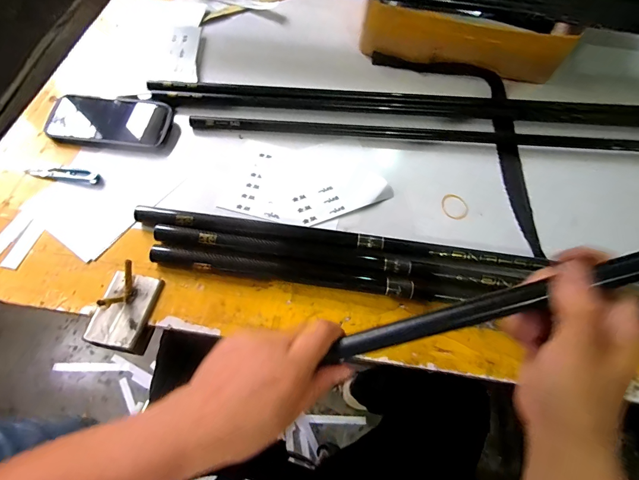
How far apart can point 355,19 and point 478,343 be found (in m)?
0.60

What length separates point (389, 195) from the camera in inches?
18.63

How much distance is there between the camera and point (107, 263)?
0.40 meters

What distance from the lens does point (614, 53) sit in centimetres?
66.2

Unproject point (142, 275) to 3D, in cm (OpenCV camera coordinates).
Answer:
(-20.6, 4.1, 38.7)

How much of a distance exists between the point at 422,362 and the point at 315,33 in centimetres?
59.6

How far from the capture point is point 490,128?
53.8cm

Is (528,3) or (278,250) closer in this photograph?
(278,250)

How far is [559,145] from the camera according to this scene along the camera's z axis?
0.53 m

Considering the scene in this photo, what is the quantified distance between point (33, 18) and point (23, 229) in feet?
5.18

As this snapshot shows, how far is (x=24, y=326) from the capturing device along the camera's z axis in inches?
39.00

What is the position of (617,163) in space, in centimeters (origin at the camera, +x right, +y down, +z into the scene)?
(44.5, -11.5, 49.6)

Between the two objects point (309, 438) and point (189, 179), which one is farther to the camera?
point (309, 438)

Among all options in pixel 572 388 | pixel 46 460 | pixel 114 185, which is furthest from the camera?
pixel 114 185

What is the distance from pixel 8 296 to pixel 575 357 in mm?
533

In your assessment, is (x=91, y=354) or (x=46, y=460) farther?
(x=91, y=354)

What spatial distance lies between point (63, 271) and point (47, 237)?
2.25 inches

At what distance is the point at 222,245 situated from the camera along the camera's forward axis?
0.40 meters

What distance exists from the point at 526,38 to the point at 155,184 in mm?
622

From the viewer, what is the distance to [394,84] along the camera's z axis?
0.58 metres

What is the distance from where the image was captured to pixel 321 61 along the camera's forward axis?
601 mm

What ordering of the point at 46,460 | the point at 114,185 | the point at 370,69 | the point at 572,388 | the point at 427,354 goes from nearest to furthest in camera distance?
the point at 572,388 → the point at 46,460 → the point at 427,354 → the point at 114,185 → the point at 370,69

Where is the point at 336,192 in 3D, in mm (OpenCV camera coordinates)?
(24, -67, 470)
